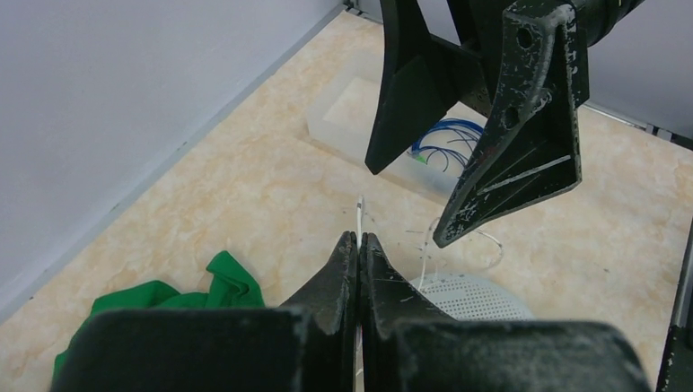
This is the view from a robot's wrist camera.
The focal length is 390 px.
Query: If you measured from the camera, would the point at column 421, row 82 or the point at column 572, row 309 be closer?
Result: point at column 421, row 82
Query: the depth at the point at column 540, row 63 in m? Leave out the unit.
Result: 0.140
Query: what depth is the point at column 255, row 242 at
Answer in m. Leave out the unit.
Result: 0.542
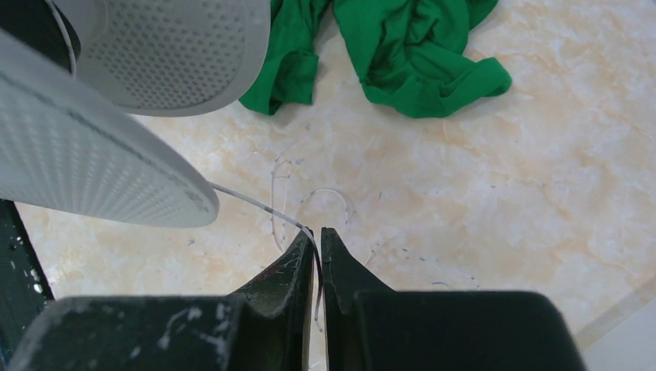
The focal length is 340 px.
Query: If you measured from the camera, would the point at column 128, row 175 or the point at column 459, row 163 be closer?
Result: point at column 128, row 175
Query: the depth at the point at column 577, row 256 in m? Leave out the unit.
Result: 0.309
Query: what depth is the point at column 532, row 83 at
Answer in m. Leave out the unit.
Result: 0.339
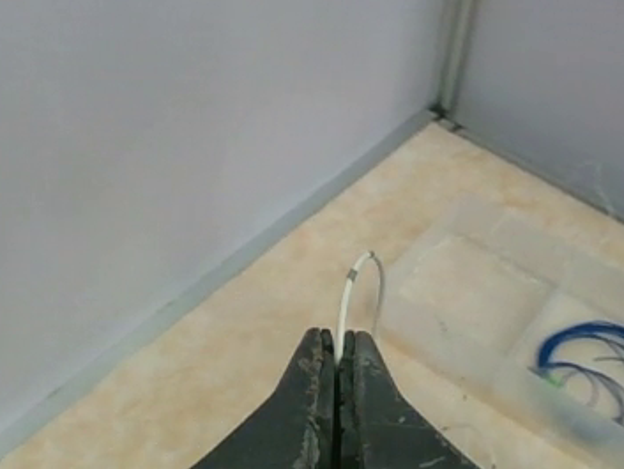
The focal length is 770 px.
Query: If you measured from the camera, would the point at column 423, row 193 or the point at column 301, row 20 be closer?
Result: point at column 301, row 20
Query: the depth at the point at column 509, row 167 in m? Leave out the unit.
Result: 0.952
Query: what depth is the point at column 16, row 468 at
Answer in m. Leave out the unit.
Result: 0.654
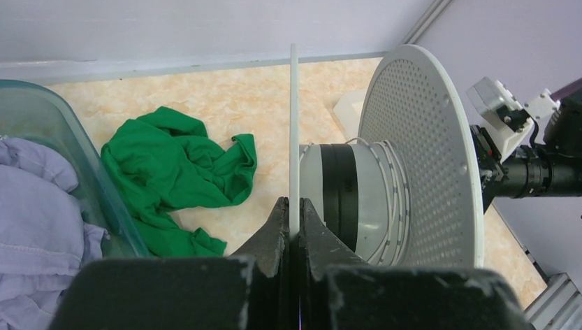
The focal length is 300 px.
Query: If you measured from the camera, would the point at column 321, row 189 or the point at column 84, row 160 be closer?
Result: point at column 321, row 189
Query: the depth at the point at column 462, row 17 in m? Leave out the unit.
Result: 0.771
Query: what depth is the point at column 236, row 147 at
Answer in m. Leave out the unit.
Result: 0.532
